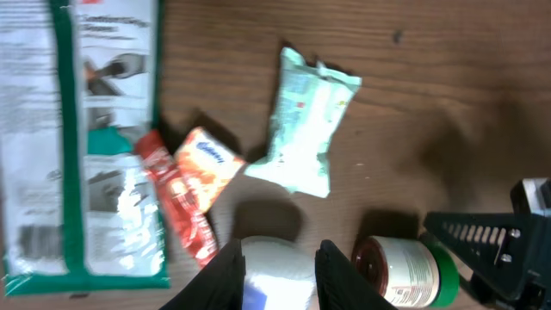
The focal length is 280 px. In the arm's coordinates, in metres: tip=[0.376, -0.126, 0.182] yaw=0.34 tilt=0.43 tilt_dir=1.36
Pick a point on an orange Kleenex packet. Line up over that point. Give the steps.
Orange Kleenex packet: pixel (209, 164)
Spot straight below the gripper: (234, 175)
Offset right in the picture ≈ -0.021 m
Offset up in the picture ≈ 0.012 m
Picture right, in the arm's axes = (cos(yaw), sin(yaw)) = (cos(0.34), sin(0.34)) = (0.943, 0.333)
Picture up, in the arm's axes = (-sin(yaw), cos(yaw)) = (-0.333, 0.943)
Move = offset right · picture right + offset up · picture up = -0.021 · (0.943, 0.333) + 0.012 · (-0.333, 0.943) = (-0.024, 0.004) m
Target = tip + move = (0.376, -0.126) + (-0.024, 0.004) = (0.352, -0.122) m
Distance to move = √((-0.024)² + 0.004²) = 0.024 m
Lined up already (within 0.02 m)? 0.024 ≥ 0.02, so no
